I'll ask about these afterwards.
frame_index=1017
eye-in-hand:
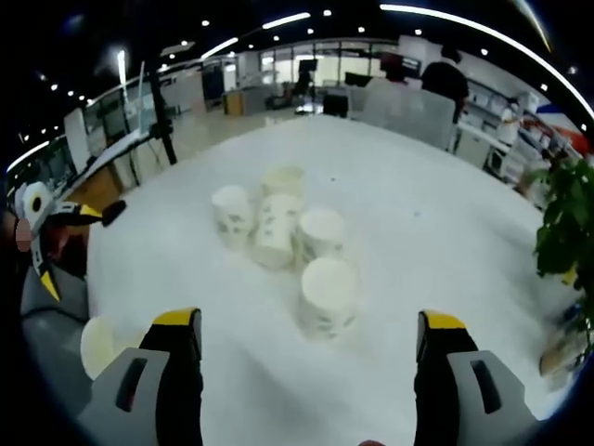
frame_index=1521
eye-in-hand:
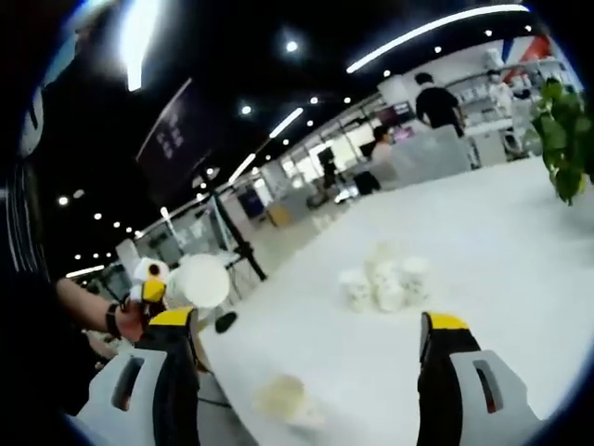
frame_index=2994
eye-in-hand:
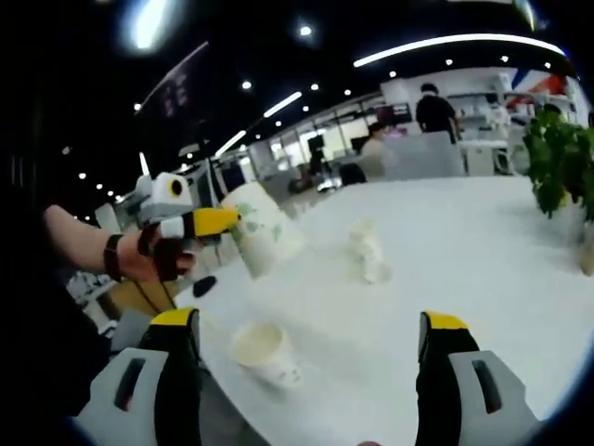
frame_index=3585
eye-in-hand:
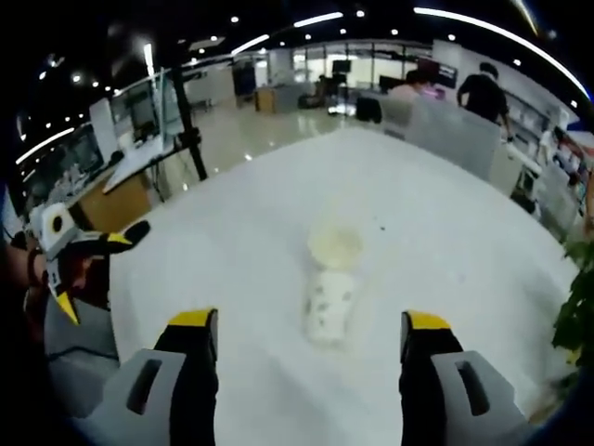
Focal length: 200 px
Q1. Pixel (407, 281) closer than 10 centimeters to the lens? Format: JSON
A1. {"result": false}

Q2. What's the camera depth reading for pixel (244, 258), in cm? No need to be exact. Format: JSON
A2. {"result_cm": 34}

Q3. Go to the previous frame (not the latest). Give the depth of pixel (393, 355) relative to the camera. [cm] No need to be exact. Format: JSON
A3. {"result_cm": 21}

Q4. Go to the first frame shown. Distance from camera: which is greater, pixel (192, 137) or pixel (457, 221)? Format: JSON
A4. {"result": "pixel (192, 137)"}

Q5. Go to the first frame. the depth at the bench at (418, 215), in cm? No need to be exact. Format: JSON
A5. {"result_cm": 35}

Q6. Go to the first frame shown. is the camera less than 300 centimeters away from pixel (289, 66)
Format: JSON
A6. {"result": false}

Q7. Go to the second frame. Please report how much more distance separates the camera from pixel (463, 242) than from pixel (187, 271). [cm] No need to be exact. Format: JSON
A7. {"result_cm": 22}

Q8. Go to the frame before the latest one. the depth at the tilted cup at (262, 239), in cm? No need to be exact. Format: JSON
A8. {"result_cm": 18}

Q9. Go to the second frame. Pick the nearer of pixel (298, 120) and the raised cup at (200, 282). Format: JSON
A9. {"result": "raised cup at (200, 282)"}

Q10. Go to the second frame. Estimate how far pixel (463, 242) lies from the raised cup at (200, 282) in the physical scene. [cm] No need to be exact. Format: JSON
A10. {"result_cm": 53}

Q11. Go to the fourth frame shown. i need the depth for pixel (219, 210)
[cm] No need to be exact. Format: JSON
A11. {"result_cm": 45}

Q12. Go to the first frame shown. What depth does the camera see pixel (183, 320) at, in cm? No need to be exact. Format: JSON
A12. {"result_cm": 8}

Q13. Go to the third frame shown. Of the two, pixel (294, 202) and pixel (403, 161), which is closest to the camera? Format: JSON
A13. {"result": "pixel (403, 161)"}

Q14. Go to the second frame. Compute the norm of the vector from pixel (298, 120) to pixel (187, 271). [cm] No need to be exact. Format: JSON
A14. {"result_cm": 565}

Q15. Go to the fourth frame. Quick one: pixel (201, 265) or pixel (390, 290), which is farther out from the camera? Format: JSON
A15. {"result": "pixel (201, 265)"}

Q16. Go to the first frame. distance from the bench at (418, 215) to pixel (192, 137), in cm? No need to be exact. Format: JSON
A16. {"result_cm": 447}

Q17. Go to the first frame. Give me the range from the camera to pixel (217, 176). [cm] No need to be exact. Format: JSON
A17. {"result_cm": 46}

